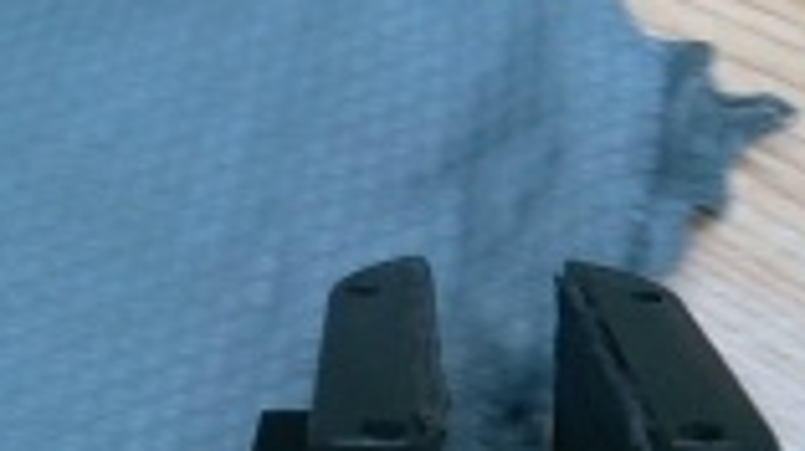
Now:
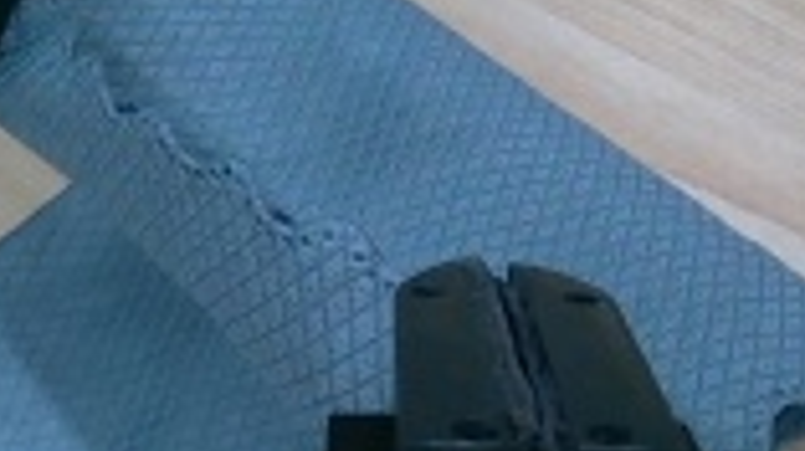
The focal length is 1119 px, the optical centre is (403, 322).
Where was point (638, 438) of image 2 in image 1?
on the gripper
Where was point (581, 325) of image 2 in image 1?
on the gripper
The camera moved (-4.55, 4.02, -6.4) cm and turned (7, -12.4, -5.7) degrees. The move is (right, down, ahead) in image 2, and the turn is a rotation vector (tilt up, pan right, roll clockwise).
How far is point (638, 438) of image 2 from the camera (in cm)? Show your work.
In image 1: it moves with the camera, so can't triangulate
Estimated depth ≈ 7.4 cm
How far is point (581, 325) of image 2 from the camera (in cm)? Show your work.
In image 1: it moves with the camera, so can't triangulate
Estimated depth ≈ 8.6 cm
